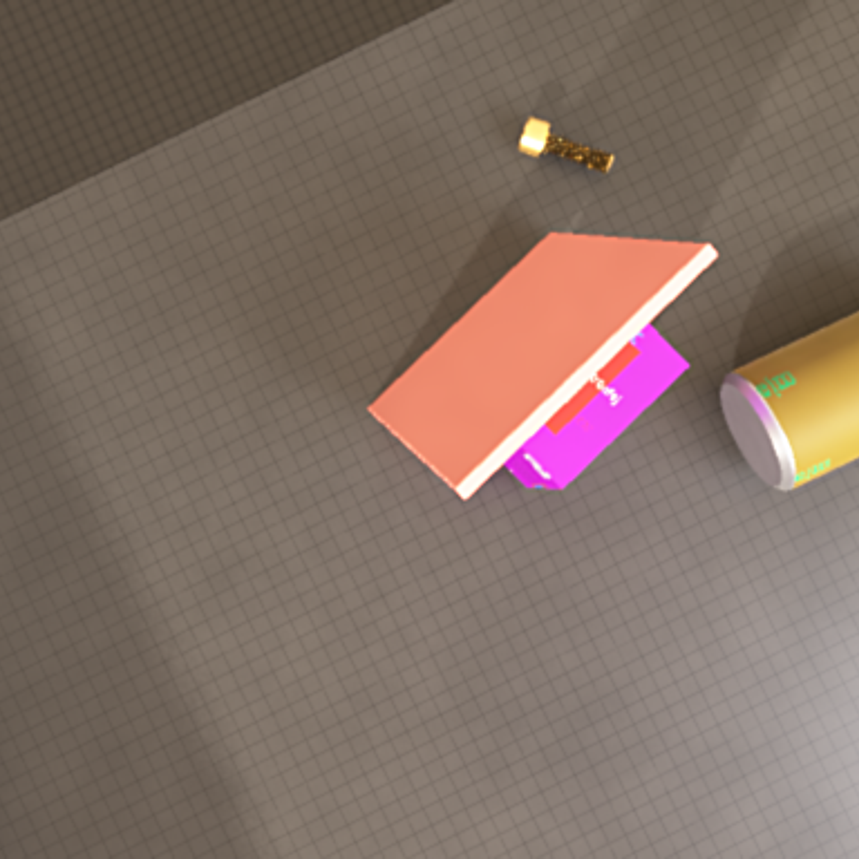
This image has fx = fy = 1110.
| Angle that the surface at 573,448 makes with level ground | 0° |
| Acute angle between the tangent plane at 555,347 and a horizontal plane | 71° |
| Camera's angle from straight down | 3° |
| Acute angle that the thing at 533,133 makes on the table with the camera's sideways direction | 20° |
